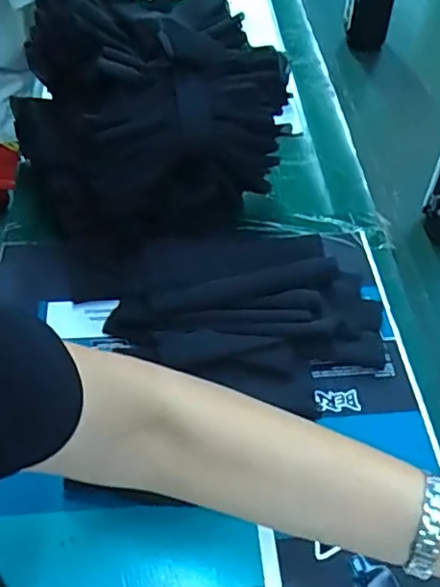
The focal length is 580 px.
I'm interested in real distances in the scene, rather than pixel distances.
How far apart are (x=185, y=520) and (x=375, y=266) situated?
30.6 cm

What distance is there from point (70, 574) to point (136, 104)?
1.137 ft

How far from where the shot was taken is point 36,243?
575 millimetres

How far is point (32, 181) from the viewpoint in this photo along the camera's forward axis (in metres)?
0.571

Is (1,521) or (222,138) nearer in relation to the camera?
(1,521)

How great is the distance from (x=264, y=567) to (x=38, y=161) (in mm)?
403

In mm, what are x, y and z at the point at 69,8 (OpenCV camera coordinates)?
(-119, -226, 456)

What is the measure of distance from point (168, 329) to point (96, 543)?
0.174m

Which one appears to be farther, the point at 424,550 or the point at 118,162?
the point at 118,162

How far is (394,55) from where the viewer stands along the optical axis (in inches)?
32.85

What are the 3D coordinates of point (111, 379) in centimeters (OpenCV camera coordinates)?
(-6.3, 5.0, 34.2)

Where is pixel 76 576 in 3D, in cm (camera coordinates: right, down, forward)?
(-10.1, 19.8, 41.2)

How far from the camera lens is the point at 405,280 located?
591 mm

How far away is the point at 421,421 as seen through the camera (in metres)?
0.492

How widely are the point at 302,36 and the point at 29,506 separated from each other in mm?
666

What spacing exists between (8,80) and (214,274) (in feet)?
2.032

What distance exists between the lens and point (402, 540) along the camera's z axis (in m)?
0.329

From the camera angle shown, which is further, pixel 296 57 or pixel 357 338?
pixel 296 57

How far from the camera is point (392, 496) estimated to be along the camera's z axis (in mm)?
327

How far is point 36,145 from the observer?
571 mm

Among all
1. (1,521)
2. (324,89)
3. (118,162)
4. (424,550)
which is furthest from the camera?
(324,89)

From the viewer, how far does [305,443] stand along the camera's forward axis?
34.5cm

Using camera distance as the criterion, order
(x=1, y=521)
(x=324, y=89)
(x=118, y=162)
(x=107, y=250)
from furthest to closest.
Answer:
(x=324, y=89) → (x=107, y=250) → (x=118, y=162) → (x=1, y=521)
